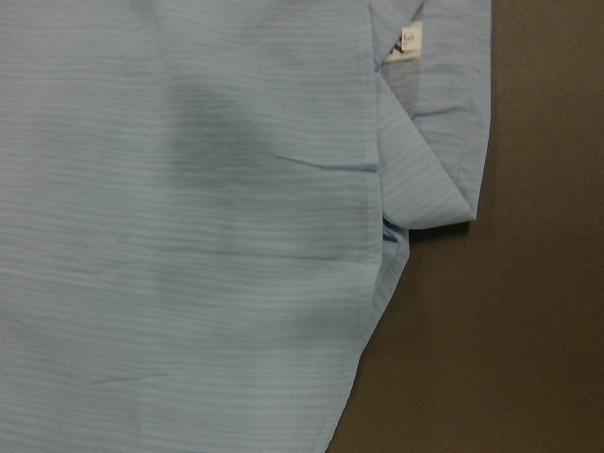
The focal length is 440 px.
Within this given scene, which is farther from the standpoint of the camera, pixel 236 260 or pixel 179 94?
pixel 179 94

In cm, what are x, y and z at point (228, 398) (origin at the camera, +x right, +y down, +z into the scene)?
(-4.4, 10.2, 25.7)

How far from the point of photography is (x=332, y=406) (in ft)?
0.81

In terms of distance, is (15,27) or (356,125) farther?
(15,27)

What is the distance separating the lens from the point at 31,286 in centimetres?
28.8

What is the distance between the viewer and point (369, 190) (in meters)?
0.26

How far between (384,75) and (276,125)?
7.4 cm

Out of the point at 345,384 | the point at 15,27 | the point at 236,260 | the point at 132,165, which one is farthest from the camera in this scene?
the point at 15,27

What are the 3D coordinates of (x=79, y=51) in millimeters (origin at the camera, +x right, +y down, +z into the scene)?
(-159, -124, 310)

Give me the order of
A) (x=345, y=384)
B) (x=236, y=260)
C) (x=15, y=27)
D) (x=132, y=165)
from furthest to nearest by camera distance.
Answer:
(x=15, y=27), (x=132, y=165), (x=236, y=260), (x=345, y=384)

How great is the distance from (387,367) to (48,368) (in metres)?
0.21

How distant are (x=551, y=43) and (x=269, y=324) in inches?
9.22

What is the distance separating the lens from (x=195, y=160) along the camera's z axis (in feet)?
0.93

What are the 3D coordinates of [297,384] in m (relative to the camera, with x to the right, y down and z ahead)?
(-0.003, 0.092, 0.252)

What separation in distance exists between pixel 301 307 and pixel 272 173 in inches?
3.33

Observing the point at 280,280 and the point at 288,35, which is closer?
the point at 280,280

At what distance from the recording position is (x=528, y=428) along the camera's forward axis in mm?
232

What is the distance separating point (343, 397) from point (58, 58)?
302 millimetres

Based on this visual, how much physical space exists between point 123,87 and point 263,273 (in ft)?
0.54

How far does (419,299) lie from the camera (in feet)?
0.82

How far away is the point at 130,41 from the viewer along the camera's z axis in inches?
11.97

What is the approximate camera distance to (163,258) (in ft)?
0.91

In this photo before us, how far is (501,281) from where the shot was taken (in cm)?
24.3
